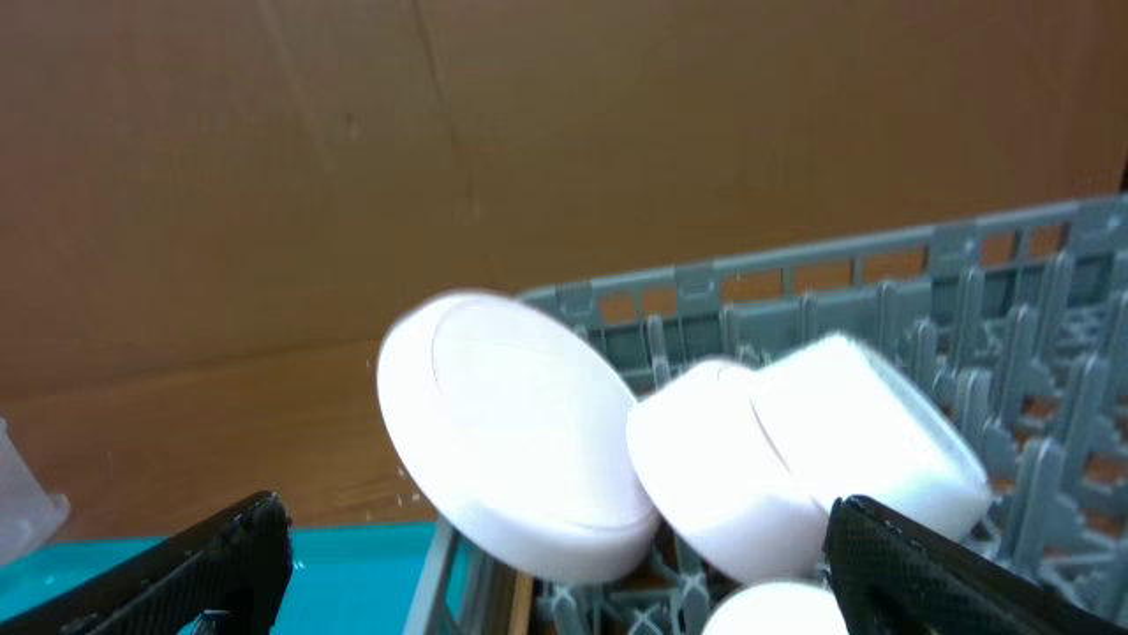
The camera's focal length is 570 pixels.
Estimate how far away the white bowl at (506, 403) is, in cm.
29.2
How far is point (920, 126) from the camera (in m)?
0.56
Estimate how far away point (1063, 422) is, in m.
0.30
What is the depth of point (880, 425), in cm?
24.0
